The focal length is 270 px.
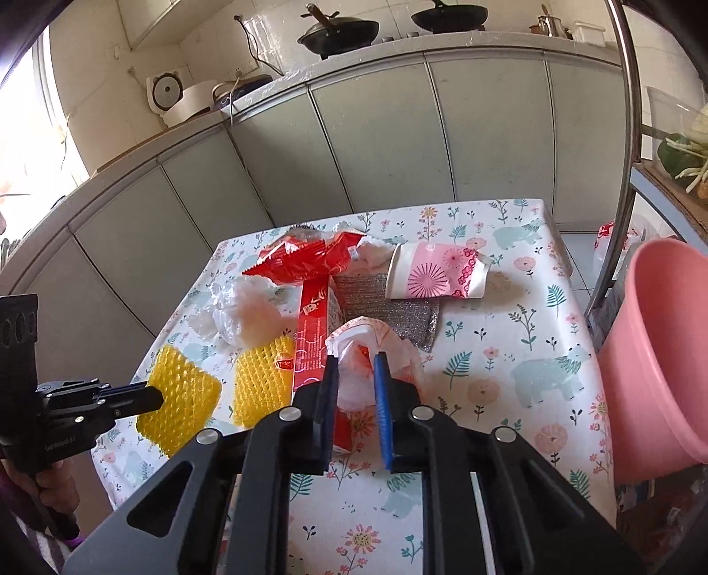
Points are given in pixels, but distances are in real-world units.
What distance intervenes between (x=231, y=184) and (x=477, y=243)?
97.4 cm

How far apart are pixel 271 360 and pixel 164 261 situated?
26.91 inches

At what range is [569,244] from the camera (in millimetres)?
817

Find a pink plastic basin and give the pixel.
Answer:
(655, 350)

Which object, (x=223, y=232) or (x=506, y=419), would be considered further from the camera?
(x=223, y=232)

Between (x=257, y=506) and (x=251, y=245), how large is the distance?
0.422m

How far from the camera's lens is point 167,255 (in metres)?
0.680

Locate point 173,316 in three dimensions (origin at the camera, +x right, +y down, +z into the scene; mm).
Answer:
(-276, 36, 351)

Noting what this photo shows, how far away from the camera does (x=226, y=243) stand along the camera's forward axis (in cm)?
45.7

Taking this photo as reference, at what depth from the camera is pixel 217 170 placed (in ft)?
2.811

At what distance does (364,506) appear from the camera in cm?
13.1

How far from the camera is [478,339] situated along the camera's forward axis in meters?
0.196

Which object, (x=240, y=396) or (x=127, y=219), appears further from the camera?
(x=127, y=219)

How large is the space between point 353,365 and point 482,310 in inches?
5.51

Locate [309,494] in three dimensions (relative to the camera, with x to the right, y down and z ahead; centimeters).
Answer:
(-3.0, 13.5, 14.5)

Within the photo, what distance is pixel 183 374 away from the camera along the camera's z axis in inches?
6.33

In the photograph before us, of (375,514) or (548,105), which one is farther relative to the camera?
(548,105)

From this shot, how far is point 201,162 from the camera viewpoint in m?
0.777
